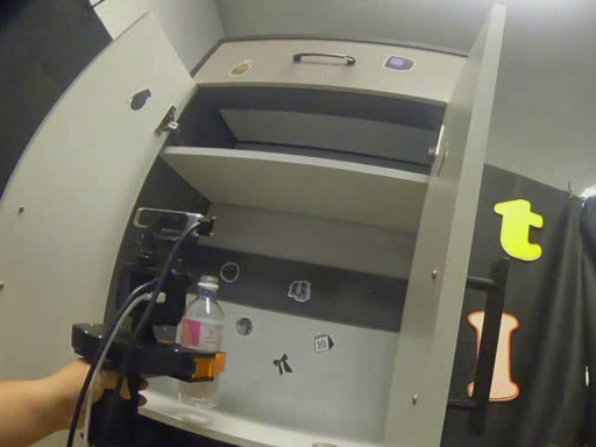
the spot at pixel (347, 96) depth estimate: 67.7 cm
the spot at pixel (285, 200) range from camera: 78.5 cm
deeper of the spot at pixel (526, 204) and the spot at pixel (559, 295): the spot at pixel (526, 204)
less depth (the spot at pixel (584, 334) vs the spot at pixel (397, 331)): the spot at pixel (397, 331)
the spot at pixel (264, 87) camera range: 70.8 cm
